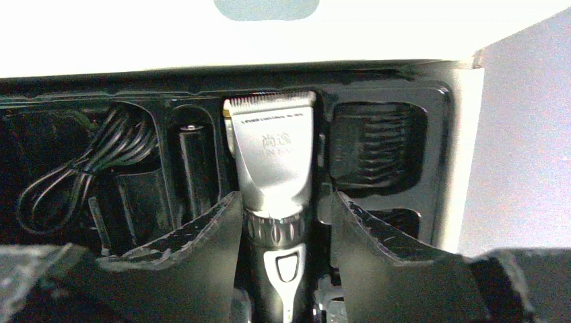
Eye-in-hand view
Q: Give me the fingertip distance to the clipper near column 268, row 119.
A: 1.6in
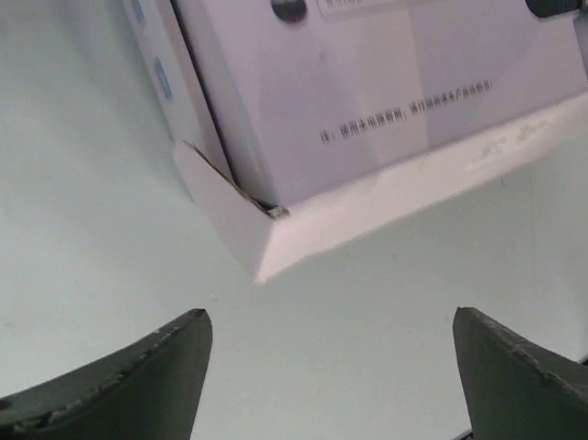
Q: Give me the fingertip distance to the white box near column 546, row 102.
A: 5.9in
